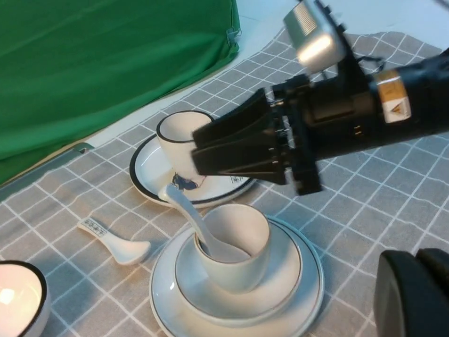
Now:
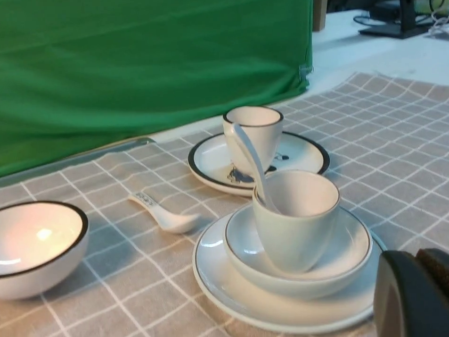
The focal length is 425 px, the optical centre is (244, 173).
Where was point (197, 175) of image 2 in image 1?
[140, 192]
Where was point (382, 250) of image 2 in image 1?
[314, 255]
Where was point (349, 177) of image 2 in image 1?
hidden
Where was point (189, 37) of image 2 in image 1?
[106, 31]
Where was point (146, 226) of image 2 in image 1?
[101, 257]
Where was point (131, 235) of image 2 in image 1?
[88, 270]
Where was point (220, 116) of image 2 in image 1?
[154, 103]
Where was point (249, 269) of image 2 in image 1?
[200, 313]
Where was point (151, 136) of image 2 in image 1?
[87, 140]
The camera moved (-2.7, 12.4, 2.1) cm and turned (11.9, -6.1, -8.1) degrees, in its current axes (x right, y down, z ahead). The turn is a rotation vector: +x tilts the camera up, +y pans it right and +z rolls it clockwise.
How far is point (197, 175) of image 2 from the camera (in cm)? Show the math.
Match in image 1: (140, 192)
Lens distortion: small
Corrected for the turn = (140, 192) rotated by (-11.9, 6.1, 8.1) degrees = (177, 269)
Shift in y = 269 - 175 = 94 px
Pixels from centre = 269 - 173 = 96 px
Depth = (focal length * move down - pixels from centre * move ahead) / shift = (425 * 12.4 - 96 * 2.1) / 94 = (5270 - 201.6) / 94 = 5068.4 / 94 = 53.9 cm
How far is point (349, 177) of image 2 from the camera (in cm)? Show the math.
Match in image 1: hidden, so can't triangulate
Estimated depth: about 57.0 cm
